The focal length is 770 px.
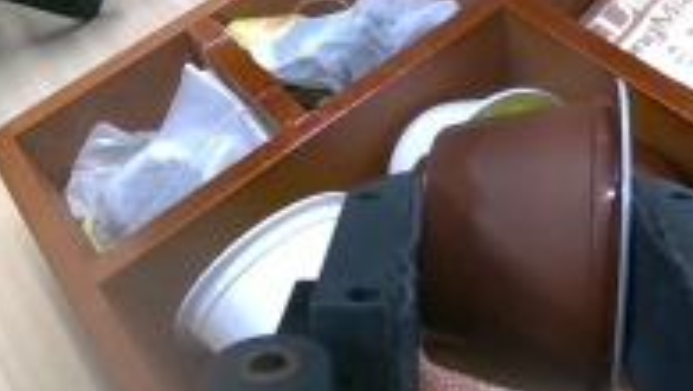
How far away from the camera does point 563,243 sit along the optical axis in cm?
9.2

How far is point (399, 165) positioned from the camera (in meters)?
0.195

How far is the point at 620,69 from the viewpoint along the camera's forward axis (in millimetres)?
174

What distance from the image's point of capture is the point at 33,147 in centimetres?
22.4

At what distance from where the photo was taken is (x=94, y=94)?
0.741 feet

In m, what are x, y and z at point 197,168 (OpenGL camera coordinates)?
(-0.038, 0.007, -0.208)

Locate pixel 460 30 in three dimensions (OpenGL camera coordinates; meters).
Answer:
(0.030, 0.043, -0.199)

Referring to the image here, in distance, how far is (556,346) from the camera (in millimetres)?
94

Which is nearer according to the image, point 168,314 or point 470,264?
point 470,264

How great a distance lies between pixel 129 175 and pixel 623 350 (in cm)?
15.9

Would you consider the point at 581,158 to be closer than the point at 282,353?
No

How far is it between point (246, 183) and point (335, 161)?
0.077 ft

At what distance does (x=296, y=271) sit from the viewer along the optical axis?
0.172 metres

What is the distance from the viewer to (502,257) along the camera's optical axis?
0.095 meters

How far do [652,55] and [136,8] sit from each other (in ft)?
0.731

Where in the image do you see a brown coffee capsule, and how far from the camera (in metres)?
(527, 254), 0.094 metres

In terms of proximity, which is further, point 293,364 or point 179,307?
point 179,307

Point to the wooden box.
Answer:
[51, 183]

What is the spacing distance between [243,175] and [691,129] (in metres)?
0.103
